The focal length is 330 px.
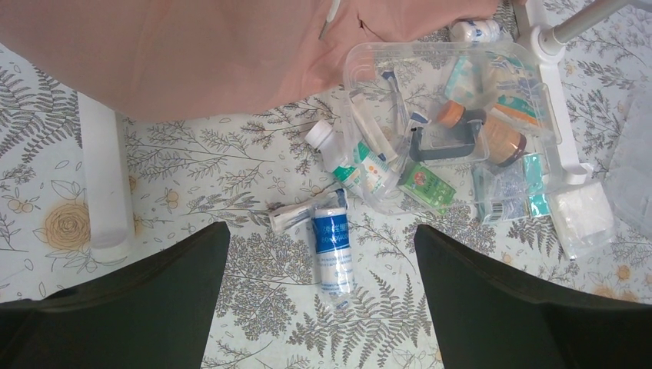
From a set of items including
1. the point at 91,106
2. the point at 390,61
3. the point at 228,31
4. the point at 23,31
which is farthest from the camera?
the point at 390,61

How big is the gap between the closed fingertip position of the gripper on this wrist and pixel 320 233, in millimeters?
170

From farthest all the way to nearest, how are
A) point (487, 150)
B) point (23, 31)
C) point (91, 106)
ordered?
point (487, 150) > point (91, 106) > point (23, 31)

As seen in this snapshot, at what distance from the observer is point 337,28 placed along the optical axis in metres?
0.303

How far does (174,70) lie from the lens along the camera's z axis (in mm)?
201

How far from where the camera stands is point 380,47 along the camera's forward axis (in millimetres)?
328

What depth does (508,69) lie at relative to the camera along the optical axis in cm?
39.8

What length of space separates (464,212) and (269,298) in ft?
0.798

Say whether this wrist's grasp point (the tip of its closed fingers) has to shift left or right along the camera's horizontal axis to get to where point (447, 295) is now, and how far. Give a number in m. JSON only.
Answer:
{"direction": "right", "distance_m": 0.043}

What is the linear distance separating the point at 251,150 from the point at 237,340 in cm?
18.8

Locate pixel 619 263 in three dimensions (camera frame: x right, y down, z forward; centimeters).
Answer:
(38.8, 10.0, 43.5)

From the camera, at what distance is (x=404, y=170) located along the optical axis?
37.6 centimetres

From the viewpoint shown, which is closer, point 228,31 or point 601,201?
point 228,31

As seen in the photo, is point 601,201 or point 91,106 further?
point 601,201

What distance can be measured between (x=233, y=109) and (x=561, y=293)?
25.9 centimetres

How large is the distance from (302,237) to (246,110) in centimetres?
13.8

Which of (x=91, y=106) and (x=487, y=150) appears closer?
(x=91, y=106)

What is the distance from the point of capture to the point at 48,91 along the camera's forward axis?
1.009ft

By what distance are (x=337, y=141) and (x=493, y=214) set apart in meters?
0.208

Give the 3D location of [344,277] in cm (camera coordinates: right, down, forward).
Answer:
(1.6, 8.5, 31.5)

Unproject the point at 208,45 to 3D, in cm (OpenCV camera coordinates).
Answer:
(-6.9, -8.3, 19.1)

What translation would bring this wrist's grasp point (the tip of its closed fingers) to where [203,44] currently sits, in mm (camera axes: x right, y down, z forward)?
(-69, -101, 39)

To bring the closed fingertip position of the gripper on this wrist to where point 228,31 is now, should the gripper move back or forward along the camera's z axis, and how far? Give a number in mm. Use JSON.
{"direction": "forward", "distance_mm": 34}

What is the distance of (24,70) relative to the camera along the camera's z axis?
1.002ft

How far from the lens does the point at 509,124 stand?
373mm

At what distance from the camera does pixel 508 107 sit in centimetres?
37.8

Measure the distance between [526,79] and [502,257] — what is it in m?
0.222
